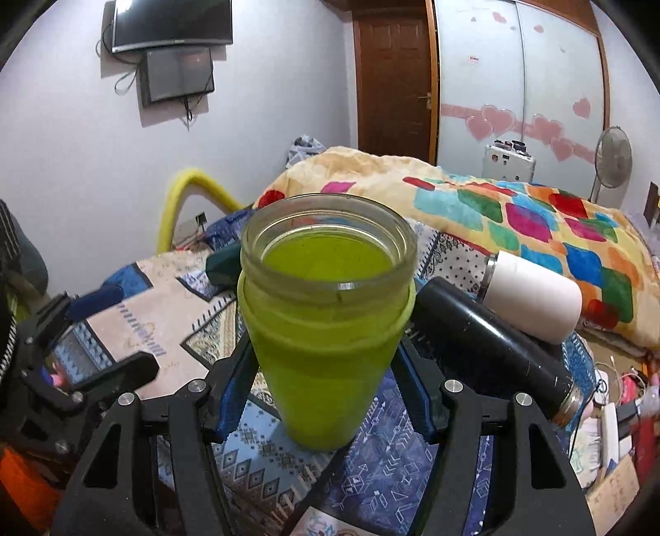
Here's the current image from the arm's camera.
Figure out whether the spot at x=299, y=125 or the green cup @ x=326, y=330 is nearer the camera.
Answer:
The green cup @ x=326, y=330.
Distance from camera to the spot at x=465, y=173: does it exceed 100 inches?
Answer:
No.
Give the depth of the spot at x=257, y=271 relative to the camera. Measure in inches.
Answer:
2.7 inches.
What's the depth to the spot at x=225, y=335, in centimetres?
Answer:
27.8 centimetres.
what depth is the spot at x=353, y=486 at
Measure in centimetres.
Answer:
14.1 centimetres.
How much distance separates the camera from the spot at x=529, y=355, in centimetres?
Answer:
15.4 centimetres.
